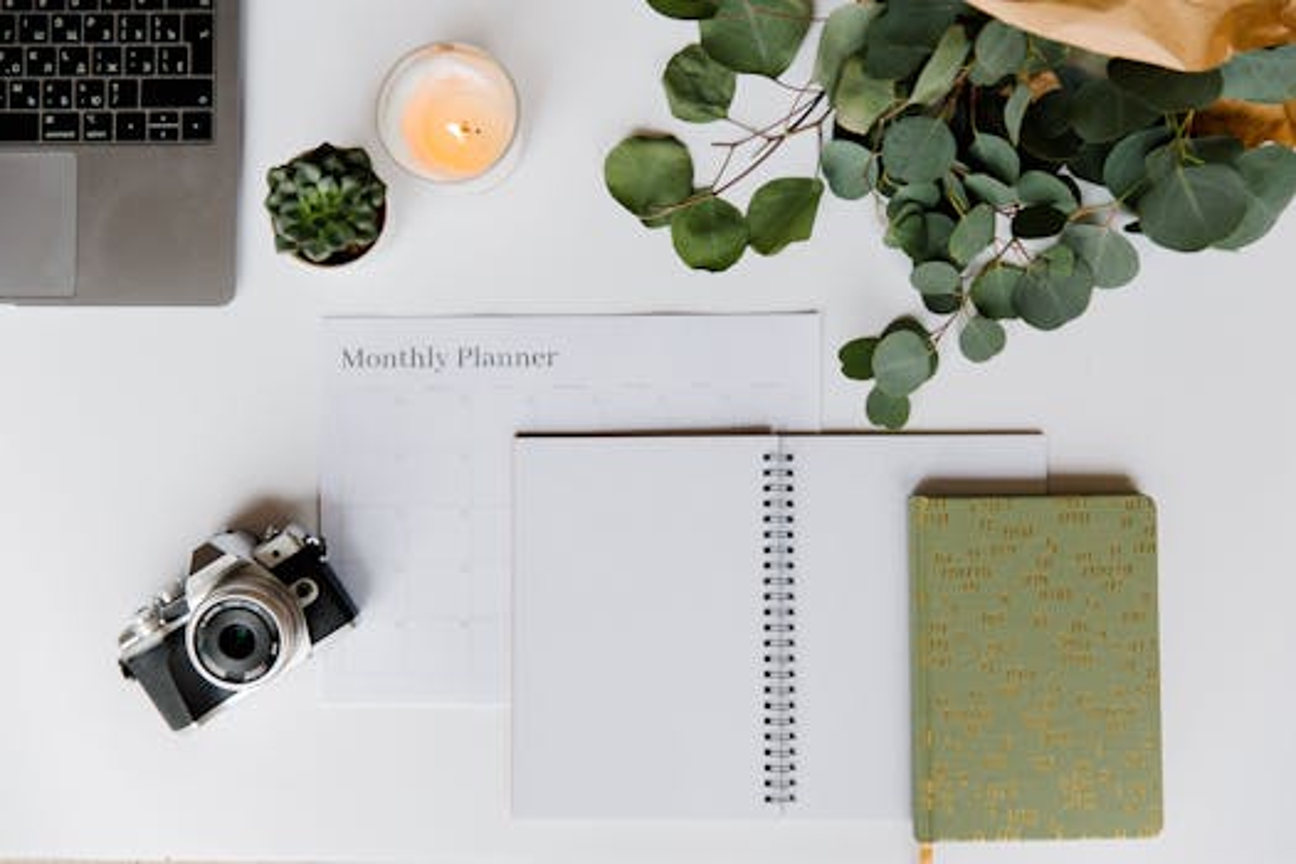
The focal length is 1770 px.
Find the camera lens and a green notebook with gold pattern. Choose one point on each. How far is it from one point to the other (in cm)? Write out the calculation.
Camera lens: at (245, 630), depth: about 93.3 cm
Green notebook with gold pattern: at (1035, 667), depth: about 96.5 cm
Offset in the image plane: about 42.4 cm
Depth offset = 96.5 - 93.3 = 3.2 cm
Straight-line distance = sqrt(offset in the image plane^2 + depth offset^2) = sqrt(42.4^2 + 3.2^2) = 42.5 cm
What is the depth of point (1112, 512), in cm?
96.0
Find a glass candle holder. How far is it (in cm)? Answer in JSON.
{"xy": [450, 117], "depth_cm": 95.0}
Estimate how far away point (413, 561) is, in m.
0.983
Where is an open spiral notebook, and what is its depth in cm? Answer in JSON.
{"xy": [722, 618], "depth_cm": 97.5}
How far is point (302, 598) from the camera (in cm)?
95.8
